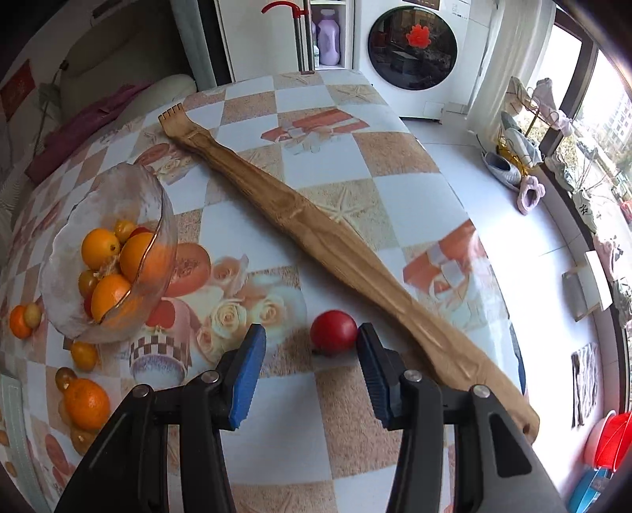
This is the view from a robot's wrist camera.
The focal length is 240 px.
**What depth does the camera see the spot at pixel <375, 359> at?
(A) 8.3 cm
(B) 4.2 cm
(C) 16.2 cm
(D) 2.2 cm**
A

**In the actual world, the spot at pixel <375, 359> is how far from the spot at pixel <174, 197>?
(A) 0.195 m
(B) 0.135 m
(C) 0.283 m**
A

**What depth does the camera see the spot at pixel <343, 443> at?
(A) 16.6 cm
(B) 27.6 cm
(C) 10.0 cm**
C

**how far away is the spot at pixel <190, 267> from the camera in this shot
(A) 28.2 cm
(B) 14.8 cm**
B

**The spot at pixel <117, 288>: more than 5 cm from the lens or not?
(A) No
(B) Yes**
B

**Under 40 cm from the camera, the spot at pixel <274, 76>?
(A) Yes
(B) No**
A

